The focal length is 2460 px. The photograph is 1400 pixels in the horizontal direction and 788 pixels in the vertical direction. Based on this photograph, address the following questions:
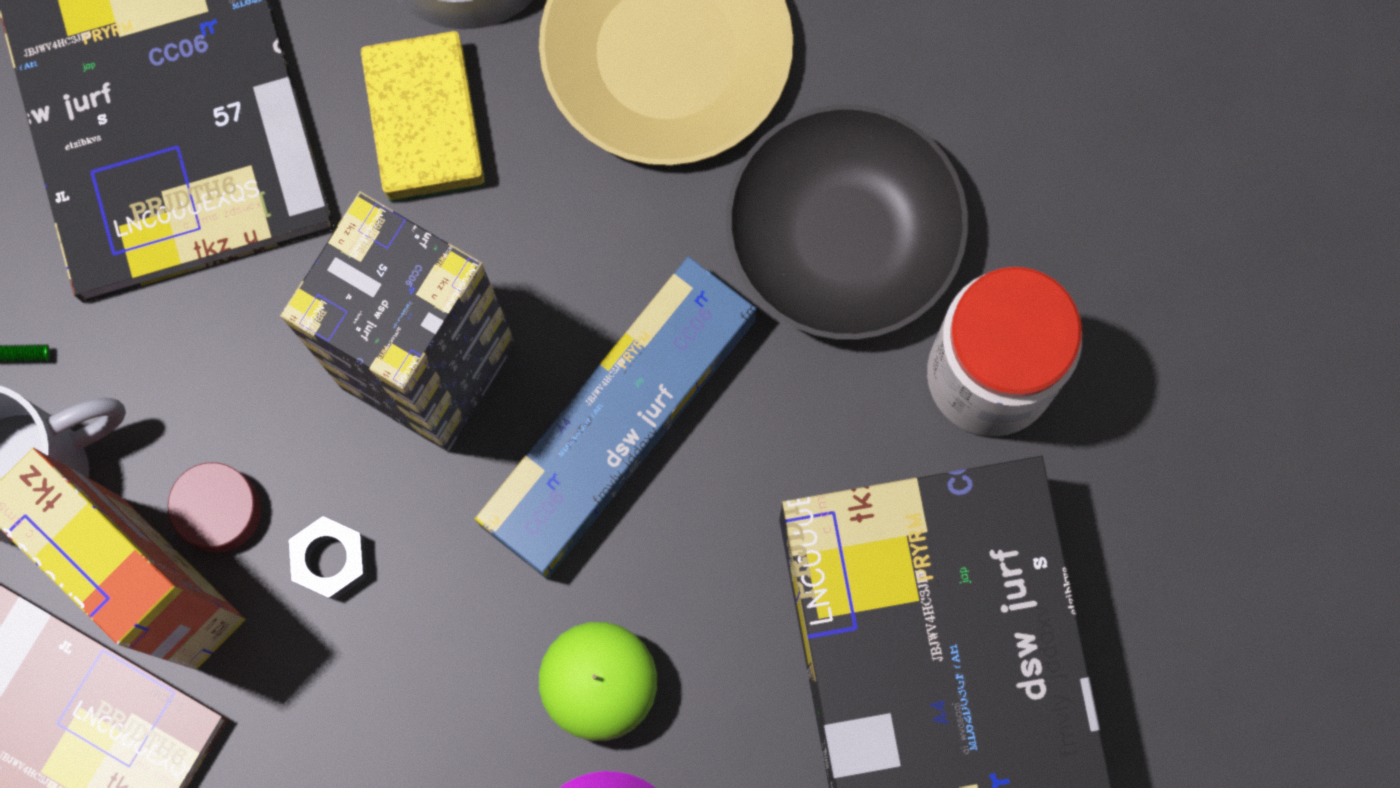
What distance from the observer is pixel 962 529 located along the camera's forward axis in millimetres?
1297

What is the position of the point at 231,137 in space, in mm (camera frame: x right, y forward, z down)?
(-266, 1395, -146)

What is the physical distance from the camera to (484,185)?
1.410 meters

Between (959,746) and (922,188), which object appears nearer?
(959,746)

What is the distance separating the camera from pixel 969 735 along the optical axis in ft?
4.194

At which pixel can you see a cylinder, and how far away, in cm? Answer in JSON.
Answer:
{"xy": [214, 507], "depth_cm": 135.5}

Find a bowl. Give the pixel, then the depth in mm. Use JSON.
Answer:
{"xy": [846, 221], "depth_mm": 1402}

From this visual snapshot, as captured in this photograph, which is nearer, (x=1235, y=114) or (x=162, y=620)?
(x=162, y=620)

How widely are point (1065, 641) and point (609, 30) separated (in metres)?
0.440

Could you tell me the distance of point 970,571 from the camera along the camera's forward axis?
1293 mm

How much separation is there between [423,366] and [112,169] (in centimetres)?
29.7

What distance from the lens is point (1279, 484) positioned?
4.520ft

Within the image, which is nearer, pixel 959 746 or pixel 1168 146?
pixel 959 746

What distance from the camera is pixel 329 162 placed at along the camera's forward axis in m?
1.415

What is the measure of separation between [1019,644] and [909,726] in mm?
72

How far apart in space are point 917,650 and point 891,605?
0.027 m

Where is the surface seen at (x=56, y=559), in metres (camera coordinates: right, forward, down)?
(-0.312, 1.191, 0.080)

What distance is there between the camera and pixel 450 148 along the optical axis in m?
1.388

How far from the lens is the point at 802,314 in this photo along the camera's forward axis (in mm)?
1378
